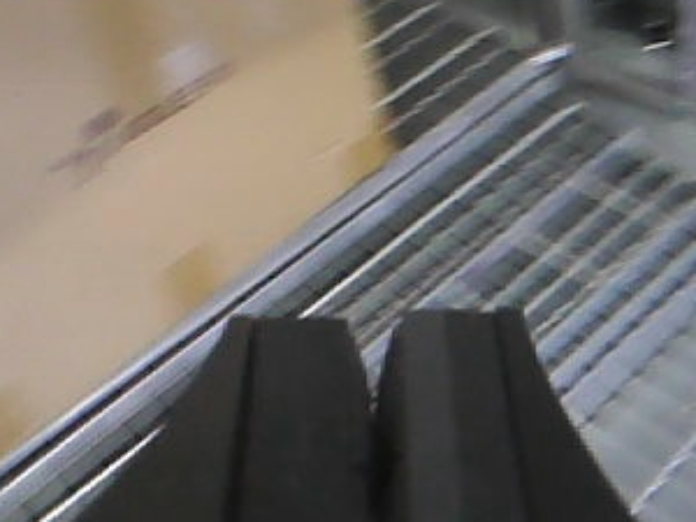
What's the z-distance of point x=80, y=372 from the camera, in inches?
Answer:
42.2in
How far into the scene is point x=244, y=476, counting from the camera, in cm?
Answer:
8.8cm
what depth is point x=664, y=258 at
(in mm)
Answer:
1226mm
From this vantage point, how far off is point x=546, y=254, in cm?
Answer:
121.0cm
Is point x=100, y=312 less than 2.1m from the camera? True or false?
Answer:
True
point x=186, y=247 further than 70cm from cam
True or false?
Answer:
True
